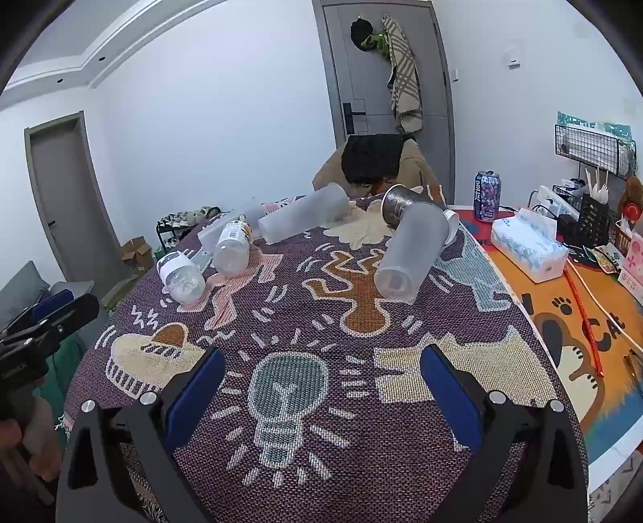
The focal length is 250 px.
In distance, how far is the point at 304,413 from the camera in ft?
0.653

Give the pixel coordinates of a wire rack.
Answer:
(595, 149)

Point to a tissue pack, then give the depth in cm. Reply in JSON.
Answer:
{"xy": [531, 250], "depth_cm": 28.3}

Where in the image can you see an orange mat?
[563,322]

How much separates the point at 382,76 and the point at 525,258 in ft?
5.560

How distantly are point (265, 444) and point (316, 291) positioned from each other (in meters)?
0.217

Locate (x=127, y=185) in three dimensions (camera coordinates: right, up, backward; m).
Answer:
(-2.025, 0.947, -1.865)

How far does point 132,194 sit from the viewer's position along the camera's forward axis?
1.928 metres

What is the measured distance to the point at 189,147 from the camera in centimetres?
167.1

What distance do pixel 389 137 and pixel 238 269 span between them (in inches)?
35.50

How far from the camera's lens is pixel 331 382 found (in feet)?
0.735

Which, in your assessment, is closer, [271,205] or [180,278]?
[180,278]

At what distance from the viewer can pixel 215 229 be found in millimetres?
497

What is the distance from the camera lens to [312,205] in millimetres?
514

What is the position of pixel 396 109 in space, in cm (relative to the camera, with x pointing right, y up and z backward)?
(50.7, 111.9, -133.5)

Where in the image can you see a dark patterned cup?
(398, 207)

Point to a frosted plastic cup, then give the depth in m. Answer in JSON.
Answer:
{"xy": [410, 258], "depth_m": 0.292}

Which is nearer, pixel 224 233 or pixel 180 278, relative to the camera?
pixel 180 278

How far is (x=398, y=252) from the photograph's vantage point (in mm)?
300

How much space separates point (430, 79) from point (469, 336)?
6.182 feet

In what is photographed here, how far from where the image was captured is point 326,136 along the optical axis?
1597mm

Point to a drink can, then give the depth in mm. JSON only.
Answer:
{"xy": [487, 197], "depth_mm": 442}

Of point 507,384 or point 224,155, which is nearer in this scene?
point 507,384
